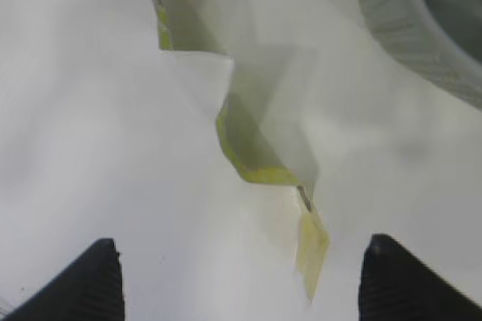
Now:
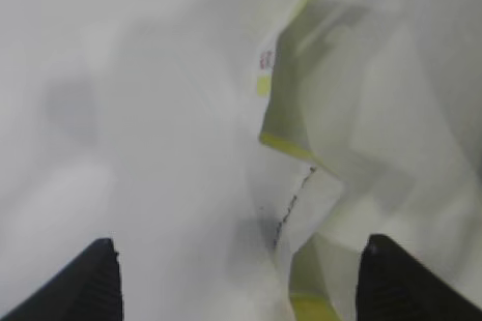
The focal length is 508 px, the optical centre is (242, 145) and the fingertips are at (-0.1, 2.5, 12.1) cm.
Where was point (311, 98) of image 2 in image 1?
[212, 17]
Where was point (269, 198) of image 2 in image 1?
[207, 100]
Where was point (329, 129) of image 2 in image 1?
[237, 36]
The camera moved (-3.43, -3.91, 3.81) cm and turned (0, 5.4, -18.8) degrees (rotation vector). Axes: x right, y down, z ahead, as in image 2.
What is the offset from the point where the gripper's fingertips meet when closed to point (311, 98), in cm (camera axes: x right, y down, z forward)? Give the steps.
Match in image 1: (212, 17)
Lens distortion: small
With the camera's turn undone = (212, 17) rotated by (0, -5.4, 18.8) degrees = (208, 6)
Parallax in x = 208 − 311 = -103 px
Pixels from centre = 208 − 242 = -34 px
Depth = (focal length × move right − pixels from centre × move ahead) / parallax = (508 × (-3.43) − (-34) × 3.81) / (-103) = (-1742.44 − (-129.54)) / (-103) = -1612.9 / (-103) = 15.7 cm
Right of the camera = (x − centre x) × depth / focal length = (311 − 242) × 15.7 / 508 = 2.1 cm
Down from the camera = (y − centre y) × depth / focal length = (98 − 145) × 15.7 / 508 = -1.5 cm
Offset = (right, down, depth) − fingertips = (2.1, -1.5, 15.7) − (-0.1, 2.5, 12.1) = (2.2, -4.0, 3.6) cm
Between the fingers? no
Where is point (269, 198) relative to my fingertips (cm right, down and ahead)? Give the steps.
Match in image 1: (207, 100)
Lens distortion: small
With the camera's turn undone = (207, 100) rotated by (0, -5.4, 18.8) degrees = (176, 83)
Parallax in y = 83 − 198 = -115 px
Pixels from centre = 83 − 145 = -62 px
Depth = (focal length × move down − pixels from centre × move ahead) / parallax = (508 × (-3.91) − (-62) × 3.81) / (-115) = (-1986.28 − (-236.22)) / (-115) = -1750.06 / (-115) = 15.2 cm
Right of the camera = (x − centre x) × depth / focal length = (269 − 242) × 15.2 / 508 = 0.8 cm
Down from the camera = (y − centre y) × depth / focal length = (198 − 145) × 15.2 / 508 = 1.6 cm
Offset = (right, down, depth) − fingertips = (0.8, 1.6, 15.2) − (-0.1, 2.5, 12.1) = (0.9, -0.9, 3.1) cm
Between the fingers? no
